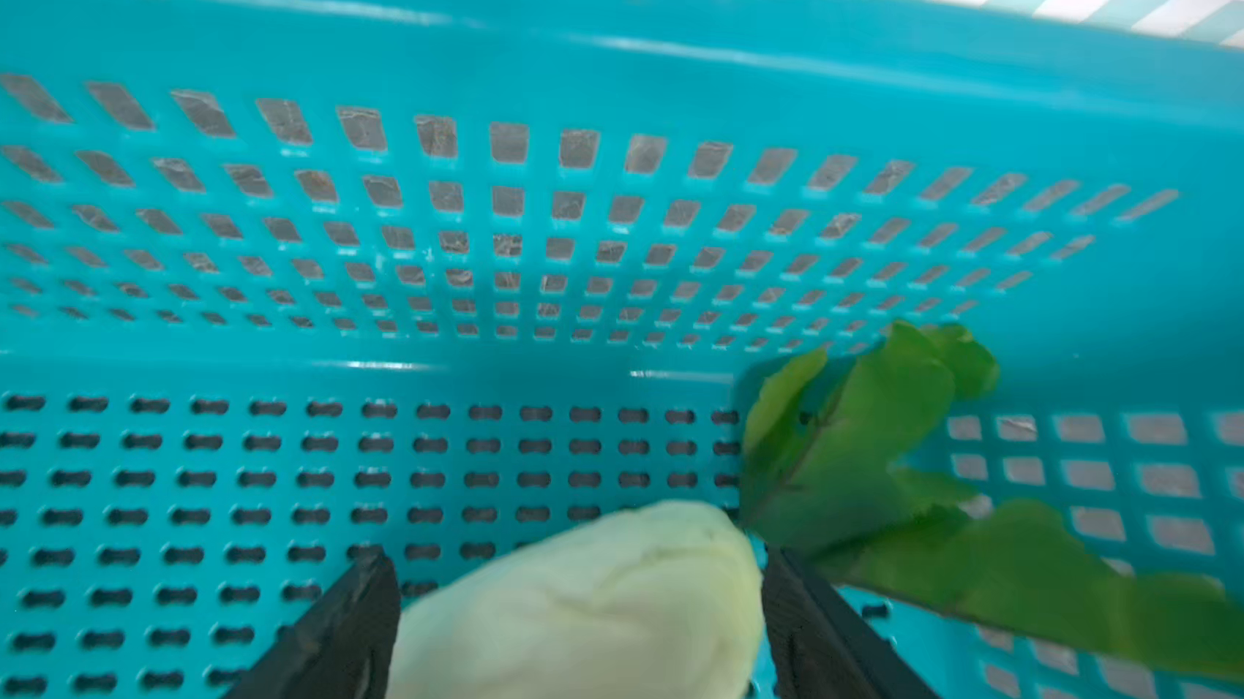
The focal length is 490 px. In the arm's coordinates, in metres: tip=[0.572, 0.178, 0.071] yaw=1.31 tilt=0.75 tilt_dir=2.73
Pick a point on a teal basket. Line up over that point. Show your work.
Teal basket: pixel (370, 218)
Spot straight below the gripper: (553, 542)
Error right in the picture ≈ -0.039 m
Error up in the picture ≈ 0.062 m
Picture right, in the arm's axes = (cos(yaw), sin(yaw)) = (cos(1.31), sin(1.31)) = (0.258, 0.966)
Picture up, in the arm's axes = (-sin(yaw), cos(yaw)) = (-0.966, 0.258)
Move = error right × picture right + error up × picture up = -0.039 × (0.258, 0.966) + 0.062 × (-0.966, 0.258) = (-0.070, -0.022) m
Goal = tip + move = (0.572, 0.178) + (-0.070, -0.022) = (0.502, 0.156) m
Length of the move = √((-0.070)² + (-0.022)²) = 0.073 m
Lined up before moving (within 0.02 m)? 0.073 ≥ 0.02, so no
